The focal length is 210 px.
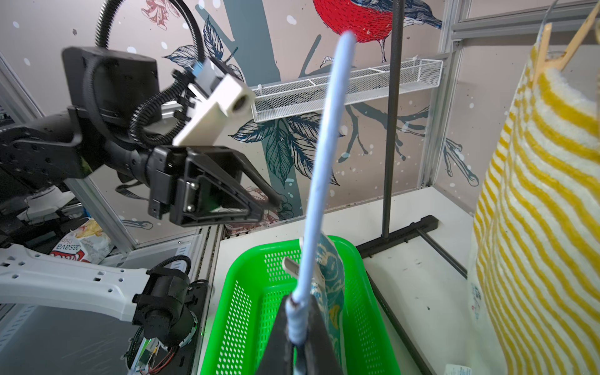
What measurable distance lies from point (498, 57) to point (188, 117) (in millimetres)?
653

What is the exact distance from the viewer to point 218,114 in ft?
0.68

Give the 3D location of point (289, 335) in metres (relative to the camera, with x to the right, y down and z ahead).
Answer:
(-0.003, 0.046, 0.068)

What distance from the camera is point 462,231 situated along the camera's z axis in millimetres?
539

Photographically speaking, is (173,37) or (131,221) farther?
(131,221)

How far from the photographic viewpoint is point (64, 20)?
41.9 cm

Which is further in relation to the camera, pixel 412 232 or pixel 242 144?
pixel 242 144

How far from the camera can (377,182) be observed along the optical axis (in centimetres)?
74.7

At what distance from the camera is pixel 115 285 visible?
1.104 ft

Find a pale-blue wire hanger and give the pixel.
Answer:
(324,163)

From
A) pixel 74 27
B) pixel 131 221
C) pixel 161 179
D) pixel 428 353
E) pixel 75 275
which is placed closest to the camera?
pixel 161 179

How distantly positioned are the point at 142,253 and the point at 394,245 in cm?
73.9

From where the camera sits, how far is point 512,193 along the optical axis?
0.21 metres

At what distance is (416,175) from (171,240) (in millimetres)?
866

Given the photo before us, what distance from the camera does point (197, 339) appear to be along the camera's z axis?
427 millimetres

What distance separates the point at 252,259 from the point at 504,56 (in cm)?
69.1

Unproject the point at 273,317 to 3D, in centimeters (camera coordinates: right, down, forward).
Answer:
(-5.1, 25.4, 43.4)

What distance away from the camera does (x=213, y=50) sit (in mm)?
488
